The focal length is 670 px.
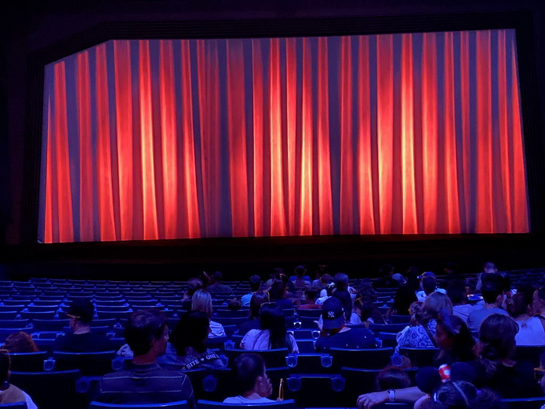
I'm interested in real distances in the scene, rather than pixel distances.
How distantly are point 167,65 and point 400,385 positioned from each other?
13.8 m

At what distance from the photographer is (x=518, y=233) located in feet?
46.0

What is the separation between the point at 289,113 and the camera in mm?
15820

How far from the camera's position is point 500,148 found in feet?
48.3

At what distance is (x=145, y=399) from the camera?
8.88 feet

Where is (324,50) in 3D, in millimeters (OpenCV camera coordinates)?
(1195, -3512, 15336)

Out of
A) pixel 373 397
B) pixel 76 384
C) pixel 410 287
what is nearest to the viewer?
pixel 373 397

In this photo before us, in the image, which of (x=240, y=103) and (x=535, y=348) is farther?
(x=240, y=103)

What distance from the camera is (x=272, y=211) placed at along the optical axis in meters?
15.8

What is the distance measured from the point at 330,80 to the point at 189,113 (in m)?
3.34

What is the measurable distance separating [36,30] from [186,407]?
44.0 feet

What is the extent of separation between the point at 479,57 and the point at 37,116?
9646 mm

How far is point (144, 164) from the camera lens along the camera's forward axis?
51.7ft

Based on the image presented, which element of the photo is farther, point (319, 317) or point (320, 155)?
point (320, 155)

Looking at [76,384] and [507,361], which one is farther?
[76,384]

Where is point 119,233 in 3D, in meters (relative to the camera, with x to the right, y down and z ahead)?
(-3.56, 0.68, 15.67)

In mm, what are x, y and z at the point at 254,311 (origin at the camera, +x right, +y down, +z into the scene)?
(-135, 813, 5098)

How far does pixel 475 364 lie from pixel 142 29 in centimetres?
1279

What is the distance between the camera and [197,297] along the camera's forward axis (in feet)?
14.8

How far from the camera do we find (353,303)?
611cm

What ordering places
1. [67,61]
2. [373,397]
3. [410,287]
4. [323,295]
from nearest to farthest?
[373,397], [410,287], [323,295], [67,61]

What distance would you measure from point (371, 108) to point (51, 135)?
24.2 feet

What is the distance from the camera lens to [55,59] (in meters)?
14.4
